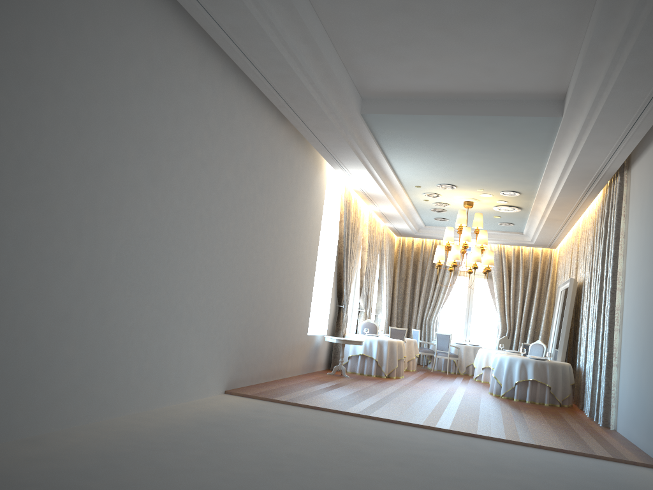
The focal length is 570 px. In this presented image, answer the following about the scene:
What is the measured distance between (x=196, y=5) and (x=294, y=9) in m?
0.99

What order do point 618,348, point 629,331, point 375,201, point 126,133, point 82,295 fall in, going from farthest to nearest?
point 375,201, point 618,348, point 629,331, point 126,133, point 82,295

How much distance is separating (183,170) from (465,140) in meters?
5.02

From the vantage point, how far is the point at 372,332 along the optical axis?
46.8ft

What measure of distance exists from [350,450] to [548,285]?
13.7 metres

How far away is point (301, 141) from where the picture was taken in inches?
389

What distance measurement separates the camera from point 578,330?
40.1 ft

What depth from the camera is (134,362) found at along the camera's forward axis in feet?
18.8

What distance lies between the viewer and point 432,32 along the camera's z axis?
652 centimetres

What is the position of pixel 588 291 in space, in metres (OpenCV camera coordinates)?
(5.21, 0.92, 11.22)

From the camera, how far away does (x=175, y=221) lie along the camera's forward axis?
6246mm

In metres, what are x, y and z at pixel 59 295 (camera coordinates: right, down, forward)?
(-2.20, 0.41, 4.66)

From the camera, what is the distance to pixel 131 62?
5299 mm

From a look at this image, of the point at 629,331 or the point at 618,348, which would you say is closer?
the point at 629,331

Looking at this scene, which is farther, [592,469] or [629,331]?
[629,331]

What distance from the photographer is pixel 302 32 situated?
631cm

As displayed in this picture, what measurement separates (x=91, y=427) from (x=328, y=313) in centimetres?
778

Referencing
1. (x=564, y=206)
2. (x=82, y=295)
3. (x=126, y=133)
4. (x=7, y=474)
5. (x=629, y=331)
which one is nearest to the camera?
(x=7, y=474)

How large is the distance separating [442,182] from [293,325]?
463 centimetres

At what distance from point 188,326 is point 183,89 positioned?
8.90ft

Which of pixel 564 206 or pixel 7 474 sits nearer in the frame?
pixel 7 474

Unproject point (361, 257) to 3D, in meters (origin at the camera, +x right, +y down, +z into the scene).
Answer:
(0.92, 0.33, 14.98)

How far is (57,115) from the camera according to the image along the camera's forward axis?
4.47 meters
